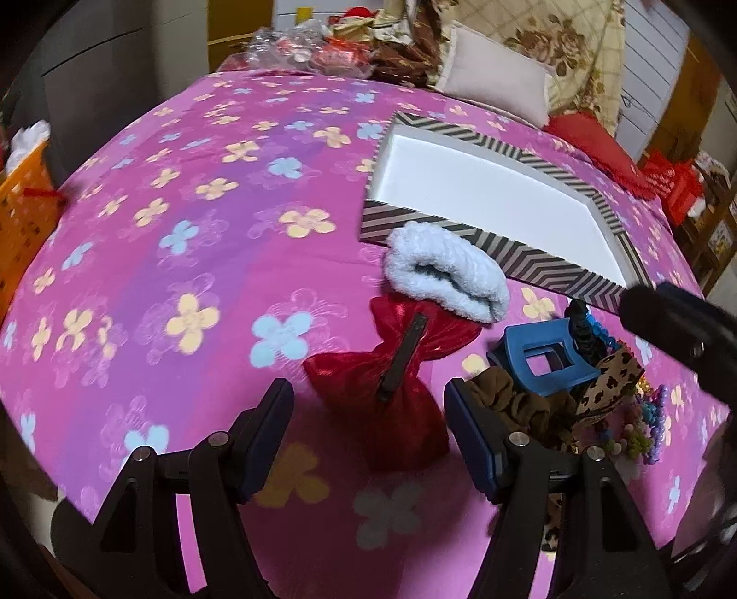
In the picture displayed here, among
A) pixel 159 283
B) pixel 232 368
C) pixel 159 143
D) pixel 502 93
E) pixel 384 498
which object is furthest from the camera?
pixel 502 93

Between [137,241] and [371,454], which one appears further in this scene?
[137,241]

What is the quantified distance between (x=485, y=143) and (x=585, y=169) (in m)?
0.414

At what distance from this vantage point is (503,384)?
0.445 ft

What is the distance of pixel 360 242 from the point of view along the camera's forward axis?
0.681 feet

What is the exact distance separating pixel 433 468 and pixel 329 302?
0.115 metres

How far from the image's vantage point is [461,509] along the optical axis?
0.117 metres

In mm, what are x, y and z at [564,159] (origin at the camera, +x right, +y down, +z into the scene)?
(432, -332, 449)

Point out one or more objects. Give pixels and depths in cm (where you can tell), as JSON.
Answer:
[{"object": "empty zigzag-striped box", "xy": [530, 265], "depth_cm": 18.9}, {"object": "white fluffy band", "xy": [447, 272]}, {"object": "red velvet bow clip", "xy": [392, 364], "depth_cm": 13.6}]

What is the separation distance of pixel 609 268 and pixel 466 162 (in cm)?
22.4

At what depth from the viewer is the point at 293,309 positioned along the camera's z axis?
17.0 centimetres

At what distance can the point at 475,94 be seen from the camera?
0.647m

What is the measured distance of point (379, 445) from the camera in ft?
0.400

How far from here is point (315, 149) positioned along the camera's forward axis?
0.912 feet

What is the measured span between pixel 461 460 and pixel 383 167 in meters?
0.260

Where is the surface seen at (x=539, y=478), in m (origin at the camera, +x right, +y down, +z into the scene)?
(0.043, 0.043, 0.052)

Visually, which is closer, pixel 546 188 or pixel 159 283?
pixel 159 283

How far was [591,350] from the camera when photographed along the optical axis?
145 millimetres
